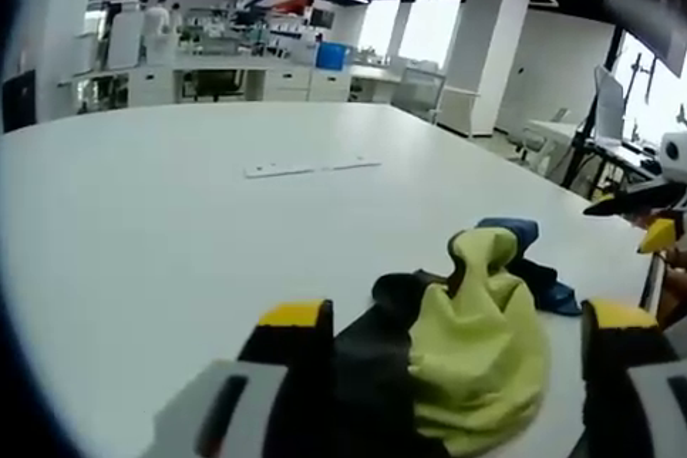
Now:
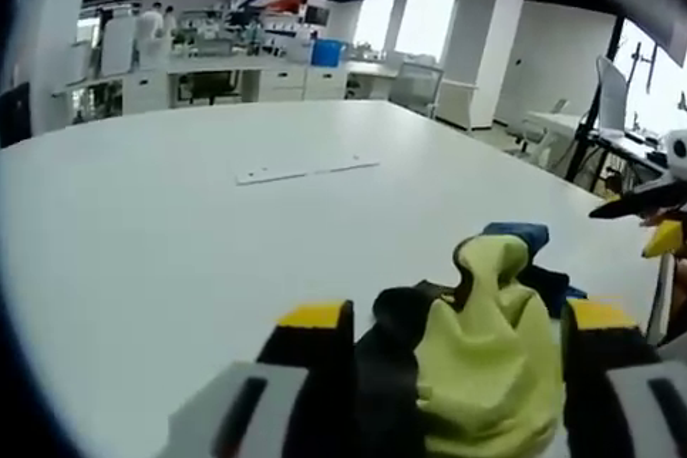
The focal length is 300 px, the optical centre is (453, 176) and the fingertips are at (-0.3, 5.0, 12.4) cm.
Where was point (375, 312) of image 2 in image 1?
[374, 294]
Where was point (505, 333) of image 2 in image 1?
[493, 314]
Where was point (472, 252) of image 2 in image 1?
[466, 242]
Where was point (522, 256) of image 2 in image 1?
[511, 247]
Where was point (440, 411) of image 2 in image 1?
[429, 379]
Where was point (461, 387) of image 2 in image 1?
[450, 359]
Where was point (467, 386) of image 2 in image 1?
[455, 358]
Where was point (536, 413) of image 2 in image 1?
[520, 388]
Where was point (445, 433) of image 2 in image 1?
[434, 400]
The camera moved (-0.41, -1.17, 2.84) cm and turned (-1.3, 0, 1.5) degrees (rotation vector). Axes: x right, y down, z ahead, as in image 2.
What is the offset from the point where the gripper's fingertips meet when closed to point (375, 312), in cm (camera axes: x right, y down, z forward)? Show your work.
Match in image 1: (374, 294)
Lens distortion: too large to triangulate
Depth by eye ≈ 25.5 cm
Right of the camera ≈ -7.3 cm
Down from the camera ≈ 12.8 cm
From the fingertips = (right, down, depth) - fingertips = (-7.3, 12.8, 25.5) - (-0.3, 5.0, 12.4) = (-7.0, 7.8, 13.1) cm
Between the fingers? no
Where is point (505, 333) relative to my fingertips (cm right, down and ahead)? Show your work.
Match in image 1: (493, 314)
Lens distortion: too large to triangulate
Depth by eye ≈ 20.6 cm
Right of the camera ≈ 4.0 cm
Down from the camera ≈ 12.1 cm
From the fingertips = (right, down, depth) - fingertips = (4.0, 12.1, 20.6) - (-0.3, 5.0, 12.4) = (4.3, 7.1, 8.2) cm
Between the fingers? no
